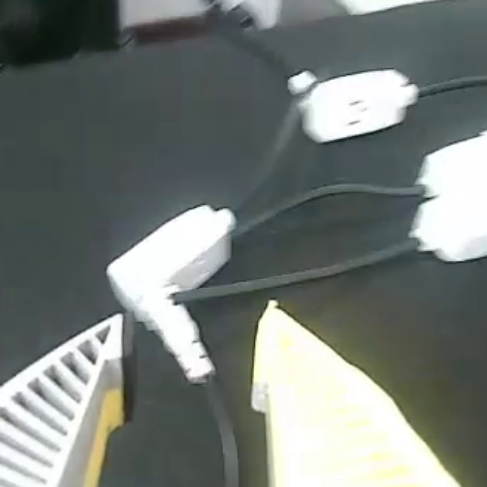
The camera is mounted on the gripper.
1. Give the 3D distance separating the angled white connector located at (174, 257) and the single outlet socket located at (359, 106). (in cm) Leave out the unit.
15.7
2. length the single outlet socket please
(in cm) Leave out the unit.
6.6
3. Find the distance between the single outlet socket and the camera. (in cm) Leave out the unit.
37.3
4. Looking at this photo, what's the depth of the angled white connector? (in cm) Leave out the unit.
28.7
